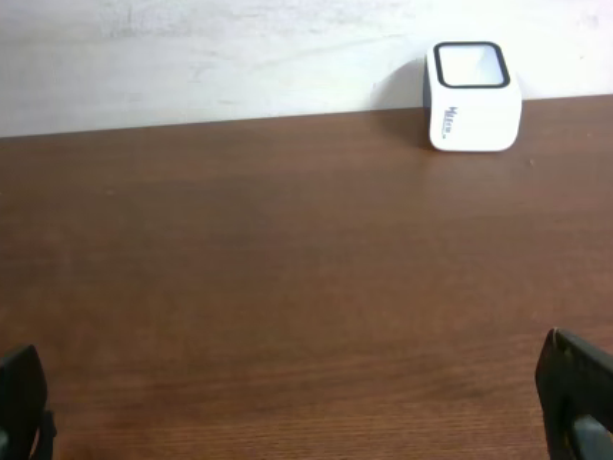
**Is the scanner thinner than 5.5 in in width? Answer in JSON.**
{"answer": true}

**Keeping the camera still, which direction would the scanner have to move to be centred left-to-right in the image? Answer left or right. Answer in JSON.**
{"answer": "left"}

